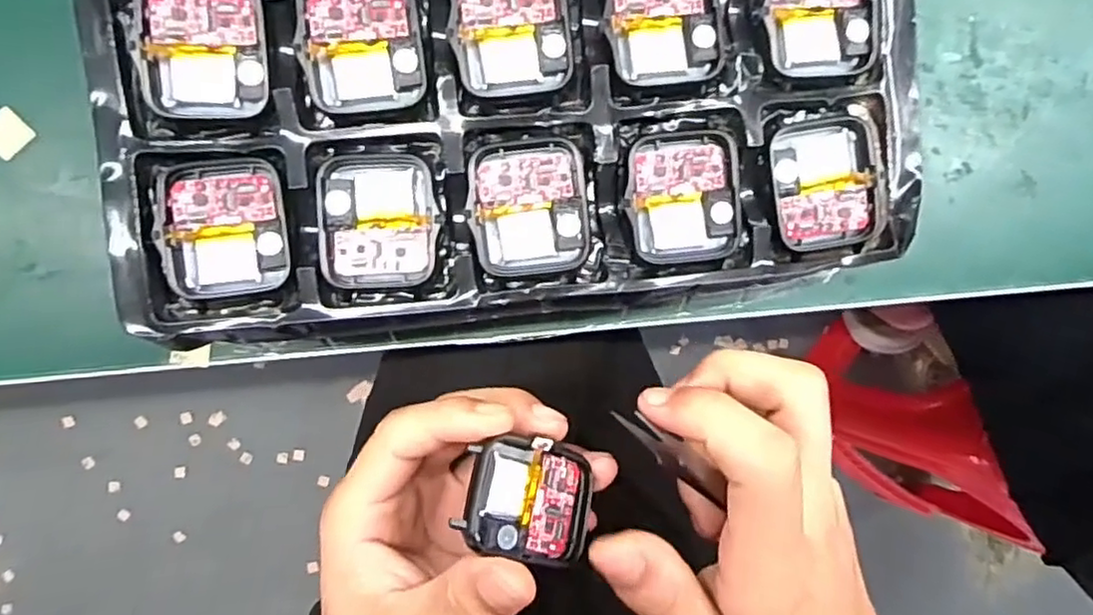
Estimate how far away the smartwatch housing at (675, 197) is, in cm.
21.5
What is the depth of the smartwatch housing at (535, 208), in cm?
20.7
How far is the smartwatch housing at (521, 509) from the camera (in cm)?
20.6
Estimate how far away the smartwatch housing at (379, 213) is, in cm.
20.7
